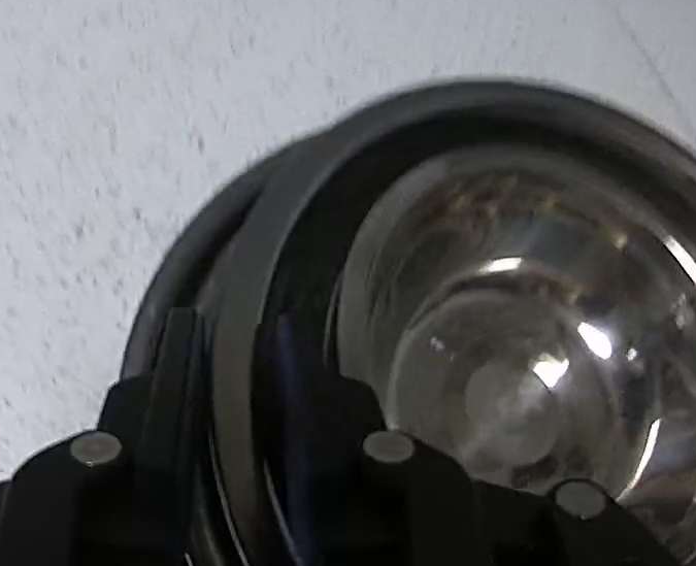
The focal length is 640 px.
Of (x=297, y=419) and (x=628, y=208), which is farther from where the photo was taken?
(x=628, y=208)

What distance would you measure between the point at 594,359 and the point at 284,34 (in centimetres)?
16.7

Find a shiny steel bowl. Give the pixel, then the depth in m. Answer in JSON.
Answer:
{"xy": [549, 353], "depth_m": 0.177}

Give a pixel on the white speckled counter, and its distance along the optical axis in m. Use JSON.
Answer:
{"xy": [42, 82], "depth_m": 0.194}

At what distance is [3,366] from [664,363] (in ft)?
0.60

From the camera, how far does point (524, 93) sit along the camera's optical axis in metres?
0.16

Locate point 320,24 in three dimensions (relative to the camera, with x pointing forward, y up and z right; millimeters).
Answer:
(245, 106, -10)

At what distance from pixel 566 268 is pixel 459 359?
0.04m

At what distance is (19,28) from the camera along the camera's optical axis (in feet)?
0.67

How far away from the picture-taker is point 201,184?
7.50 inches

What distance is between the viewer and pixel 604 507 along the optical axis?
3.02 inches

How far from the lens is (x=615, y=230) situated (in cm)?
17.8

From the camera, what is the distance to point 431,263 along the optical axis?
0.16 metres

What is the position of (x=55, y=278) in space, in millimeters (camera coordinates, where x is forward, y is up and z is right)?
(162, -1, -80)

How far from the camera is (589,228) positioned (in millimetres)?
177

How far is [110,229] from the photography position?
0.570 feet

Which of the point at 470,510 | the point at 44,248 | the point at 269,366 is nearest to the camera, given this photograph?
the point at 470,510

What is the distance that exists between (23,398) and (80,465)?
8.2 centimetres

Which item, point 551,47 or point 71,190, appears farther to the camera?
point 551,47
